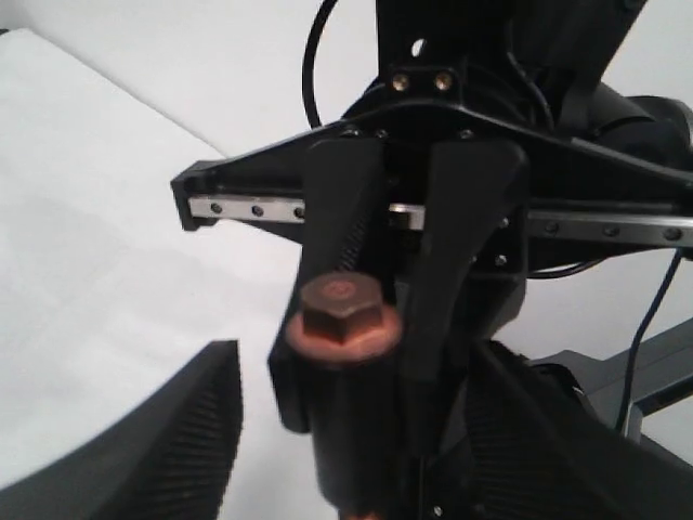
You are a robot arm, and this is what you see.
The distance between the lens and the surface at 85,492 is 64 mm.
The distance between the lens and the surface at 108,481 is 66 mm.
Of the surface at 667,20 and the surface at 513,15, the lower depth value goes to the surface at 513,15.
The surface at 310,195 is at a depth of 130 mm.
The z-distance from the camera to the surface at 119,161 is 583 mm.
